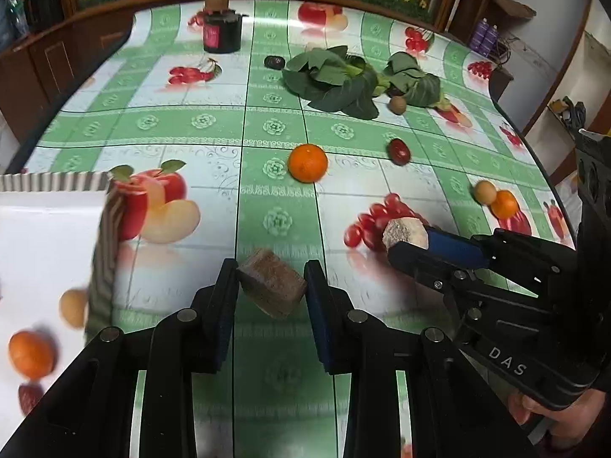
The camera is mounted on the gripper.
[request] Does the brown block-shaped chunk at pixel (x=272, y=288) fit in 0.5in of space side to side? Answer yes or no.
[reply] No.
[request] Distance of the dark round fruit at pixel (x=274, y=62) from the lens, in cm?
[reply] Roughly 29.8cm.
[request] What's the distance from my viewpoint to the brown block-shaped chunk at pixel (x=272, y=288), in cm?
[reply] Roughly 10.6cm.
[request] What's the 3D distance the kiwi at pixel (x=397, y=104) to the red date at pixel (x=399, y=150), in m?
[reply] Roughly 0.096m.
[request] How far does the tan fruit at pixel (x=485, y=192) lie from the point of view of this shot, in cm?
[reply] Roughly 20.2cm.
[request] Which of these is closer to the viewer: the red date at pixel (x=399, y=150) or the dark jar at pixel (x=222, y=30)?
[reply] The red date.
